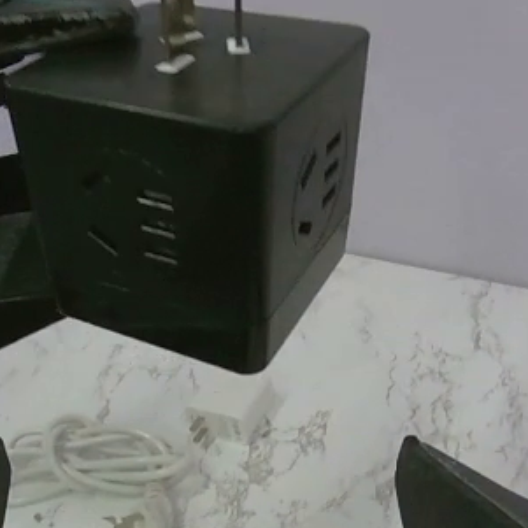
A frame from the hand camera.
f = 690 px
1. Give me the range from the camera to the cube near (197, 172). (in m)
roughly 0.129 m
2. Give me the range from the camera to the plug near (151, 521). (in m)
roughly 0.478 m
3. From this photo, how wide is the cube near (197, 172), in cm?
roughly 7.8 cm
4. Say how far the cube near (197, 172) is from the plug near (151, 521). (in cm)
roughly 37.9 cm
